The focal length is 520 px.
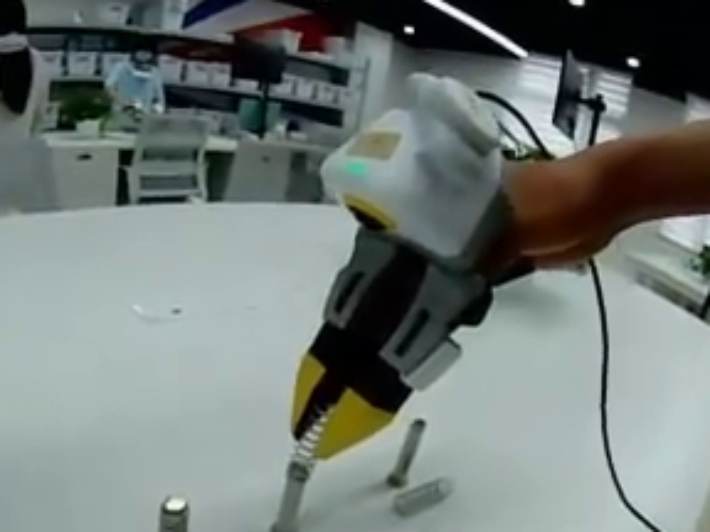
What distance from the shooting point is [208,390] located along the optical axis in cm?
45.1

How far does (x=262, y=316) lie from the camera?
25.22 inches

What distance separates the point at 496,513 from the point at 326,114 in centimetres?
677.2

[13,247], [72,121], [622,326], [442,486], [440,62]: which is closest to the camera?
[442,486]

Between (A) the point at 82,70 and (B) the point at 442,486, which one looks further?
(A) the point at 82,70

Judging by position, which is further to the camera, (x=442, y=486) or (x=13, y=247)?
(x=13, y=247)

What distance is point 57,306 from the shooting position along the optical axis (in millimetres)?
553

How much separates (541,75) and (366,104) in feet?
8.034

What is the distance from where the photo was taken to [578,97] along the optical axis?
2251 mm

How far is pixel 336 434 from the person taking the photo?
0.882 ft

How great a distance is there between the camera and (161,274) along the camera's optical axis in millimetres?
724

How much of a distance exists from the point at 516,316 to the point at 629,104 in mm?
5785

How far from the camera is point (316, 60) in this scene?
6.425 metres

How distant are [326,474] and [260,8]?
21.882ft

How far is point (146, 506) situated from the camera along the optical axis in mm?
293

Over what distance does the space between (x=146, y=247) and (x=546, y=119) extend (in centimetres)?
617.8

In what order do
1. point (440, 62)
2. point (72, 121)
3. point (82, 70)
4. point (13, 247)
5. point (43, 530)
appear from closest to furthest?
1. point (43, 530)
2. point (13, 247)
3. point (72, 121)
4. point (82, 70)
5. point (440, 62)

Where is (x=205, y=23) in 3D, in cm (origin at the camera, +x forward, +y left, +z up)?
(565.5, 157.1, 302.1)

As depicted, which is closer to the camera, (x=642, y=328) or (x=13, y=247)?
(x=13, y=247)

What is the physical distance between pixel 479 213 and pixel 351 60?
23.613ft

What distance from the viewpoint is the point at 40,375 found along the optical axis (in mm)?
407

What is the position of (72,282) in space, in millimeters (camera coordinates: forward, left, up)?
(637, 378, -7)

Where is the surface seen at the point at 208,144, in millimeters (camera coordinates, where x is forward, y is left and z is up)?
(3359, 933, 851)
